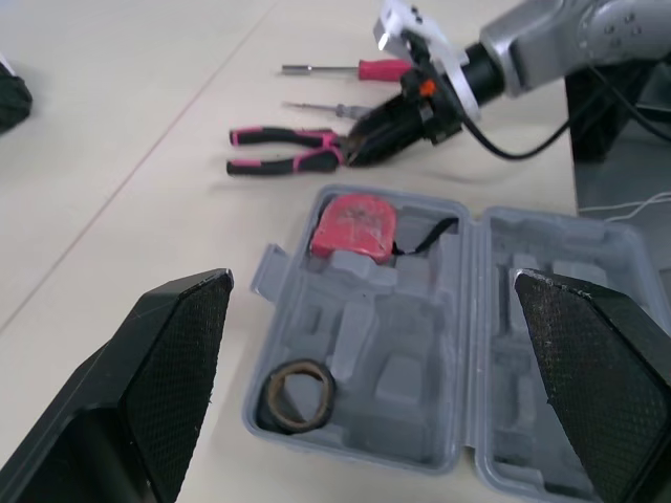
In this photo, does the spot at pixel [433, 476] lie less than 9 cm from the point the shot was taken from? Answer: No.
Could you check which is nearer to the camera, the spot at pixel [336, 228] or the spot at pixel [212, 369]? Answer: Looks like the spot at pixel [212, 369].
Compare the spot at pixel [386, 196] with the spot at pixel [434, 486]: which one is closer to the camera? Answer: The spot at pixel [434, 486], I think.
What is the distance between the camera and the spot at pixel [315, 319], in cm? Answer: Maybe 27.9 cm.
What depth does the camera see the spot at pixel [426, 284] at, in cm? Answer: Roughly 29.2 cm from the viewpoint.
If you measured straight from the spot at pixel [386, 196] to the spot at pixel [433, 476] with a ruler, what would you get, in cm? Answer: Straight line: 20.0 cm.
